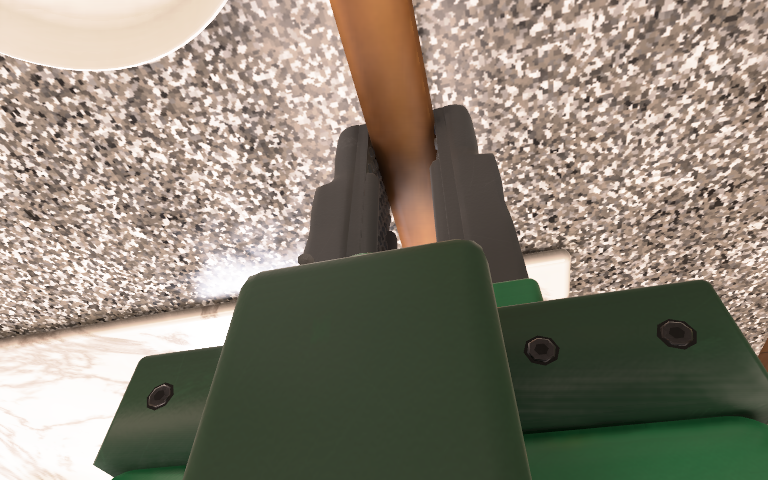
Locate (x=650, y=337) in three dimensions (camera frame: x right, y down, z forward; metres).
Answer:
(0.036, 0.013, 0.064)

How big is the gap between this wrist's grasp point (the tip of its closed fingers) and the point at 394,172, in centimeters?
1.4

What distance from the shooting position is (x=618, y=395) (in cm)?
6.0

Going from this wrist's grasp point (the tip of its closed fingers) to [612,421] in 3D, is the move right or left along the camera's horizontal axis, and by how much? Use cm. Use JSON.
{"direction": "right", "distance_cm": 2.0}

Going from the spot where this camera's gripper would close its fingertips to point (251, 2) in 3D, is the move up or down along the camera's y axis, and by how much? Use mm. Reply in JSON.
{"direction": "up", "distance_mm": 132}

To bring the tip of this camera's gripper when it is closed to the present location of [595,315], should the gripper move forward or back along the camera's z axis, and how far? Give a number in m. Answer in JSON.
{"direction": "back", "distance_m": 0.087}

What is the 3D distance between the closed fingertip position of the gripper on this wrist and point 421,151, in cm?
1.6

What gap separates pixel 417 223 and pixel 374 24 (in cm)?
6.4

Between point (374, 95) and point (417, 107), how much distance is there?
0.49 inches

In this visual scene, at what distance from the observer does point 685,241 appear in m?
0.472

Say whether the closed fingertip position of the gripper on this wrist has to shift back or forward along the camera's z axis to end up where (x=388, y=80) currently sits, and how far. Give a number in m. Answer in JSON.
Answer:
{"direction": "back", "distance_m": 0.030}

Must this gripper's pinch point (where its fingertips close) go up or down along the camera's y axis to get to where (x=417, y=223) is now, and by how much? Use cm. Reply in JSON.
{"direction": "down", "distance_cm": 2.3}

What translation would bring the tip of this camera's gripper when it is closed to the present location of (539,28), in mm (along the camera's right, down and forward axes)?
(101, -120, 176)

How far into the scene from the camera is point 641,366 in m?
0.062

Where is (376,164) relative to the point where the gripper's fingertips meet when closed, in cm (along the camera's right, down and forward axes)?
(-1.1, 0.6, -1.3)

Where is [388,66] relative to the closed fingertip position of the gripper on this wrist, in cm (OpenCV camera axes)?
(-0.7, -1.6, -3.2)

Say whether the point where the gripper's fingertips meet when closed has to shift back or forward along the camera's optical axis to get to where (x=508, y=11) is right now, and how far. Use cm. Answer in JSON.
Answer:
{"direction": "forward", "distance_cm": 16.8}

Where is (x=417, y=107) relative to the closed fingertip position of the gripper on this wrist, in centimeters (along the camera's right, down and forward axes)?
(0.1, -0.8, -2.5)

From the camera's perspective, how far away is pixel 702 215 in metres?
0.448
